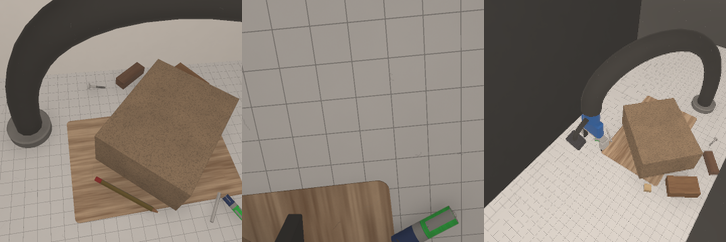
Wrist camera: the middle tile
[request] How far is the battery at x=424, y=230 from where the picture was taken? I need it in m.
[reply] 0.196
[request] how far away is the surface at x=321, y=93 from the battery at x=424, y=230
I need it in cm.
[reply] 12.1
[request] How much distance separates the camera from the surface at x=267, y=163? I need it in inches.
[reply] 7.9
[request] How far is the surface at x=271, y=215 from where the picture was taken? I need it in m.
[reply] 0.211
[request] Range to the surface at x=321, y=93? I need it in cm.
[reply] 18.7
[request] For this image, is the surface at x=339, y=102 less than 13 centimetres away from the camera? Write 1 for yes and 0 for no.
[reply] 0
